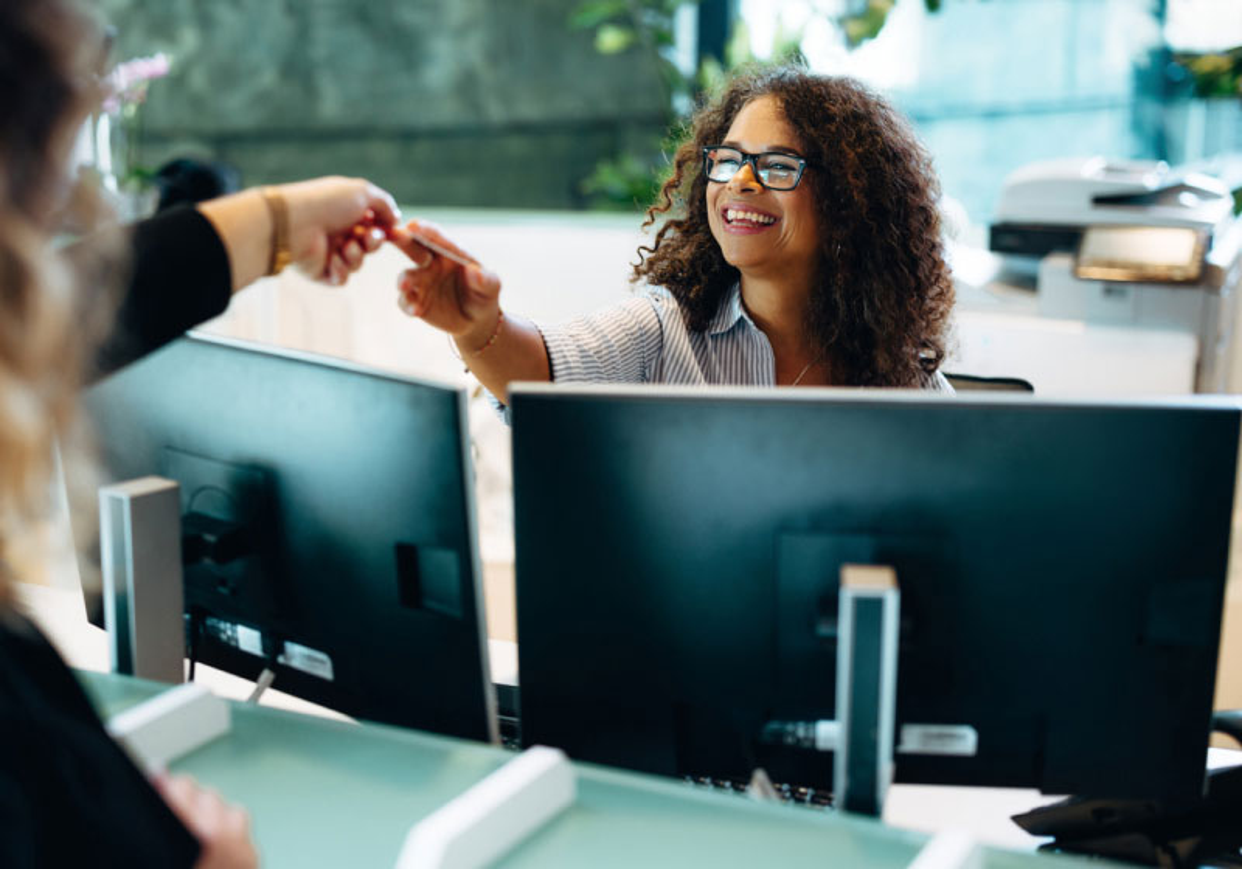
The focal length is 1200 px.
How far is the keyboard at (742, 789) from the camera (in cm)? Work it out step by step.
Edge pixels: (685, 777), (831, 803)
Physical span ≈ 17.1 cm
Span in the image = sqrt((831 - 685)^2 + (803 - 777)^2) = 148 px
Depth = focal length * physical span / span in the image = 1200 * 17.1 / 148 = 138.6 cm
